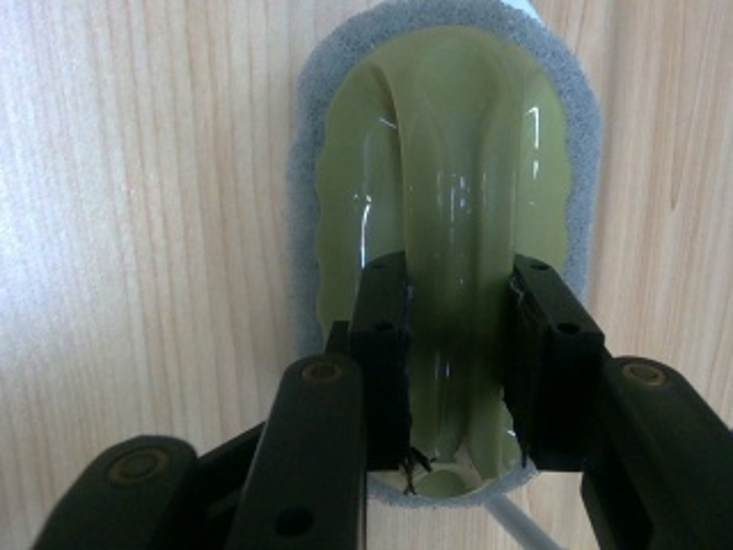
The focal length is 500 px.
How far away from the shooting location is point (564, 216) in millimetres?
121

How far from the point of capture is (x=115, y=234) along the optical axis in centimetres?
14.8

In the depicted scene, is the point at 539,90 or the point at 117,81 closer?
the point at 539,90

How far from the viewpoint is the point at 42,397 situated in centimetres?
15.1

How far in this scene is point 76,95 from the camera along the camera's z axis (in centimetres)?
13.7

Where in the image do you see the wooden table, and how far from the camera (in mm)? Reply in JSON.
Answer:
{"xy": [92, 230], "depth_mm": 146}

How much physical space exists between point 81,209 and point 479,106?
0.114 m

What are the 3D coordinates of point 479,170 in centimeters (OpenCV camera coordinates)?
(2.1, -1.9, 8.9)

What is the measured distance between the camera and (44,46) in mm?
133

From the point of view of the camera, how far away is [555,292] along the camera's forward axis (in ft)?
0.279

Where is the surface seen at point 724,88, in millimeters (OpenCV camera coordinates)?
(169, -88, 220)

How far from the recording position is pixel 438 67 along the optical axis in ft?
0.296

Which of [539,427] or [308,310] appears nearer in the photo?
[539,427]

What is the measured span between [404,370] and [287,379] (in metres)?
0.018

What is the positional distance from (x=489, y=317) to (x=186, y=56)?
0.113 m

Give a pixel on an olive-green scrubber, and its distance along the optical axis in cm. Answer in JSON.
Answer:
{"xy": [440, 147], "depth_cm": 8.9}

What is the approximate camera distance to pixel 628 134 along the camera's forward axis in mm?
206

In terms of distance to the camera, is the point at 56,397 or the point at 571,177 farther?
the point at 56,397

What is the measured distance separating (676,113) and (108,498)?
0.819 feet
